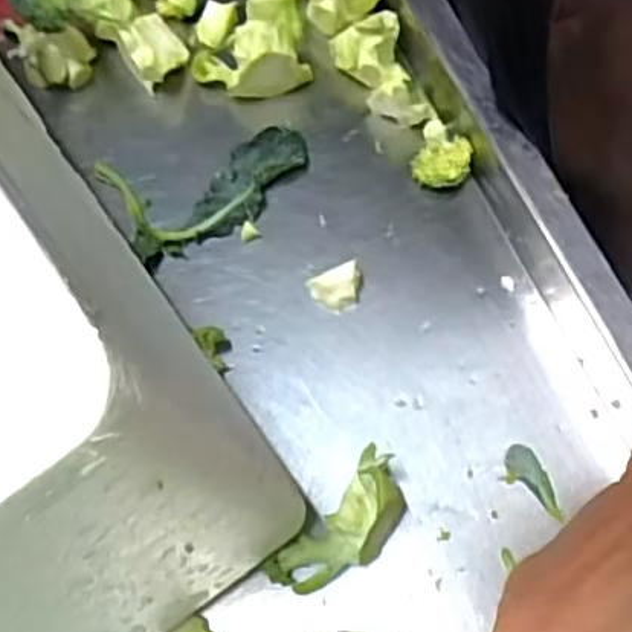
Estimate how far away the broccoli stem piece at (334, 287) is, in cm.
45.9
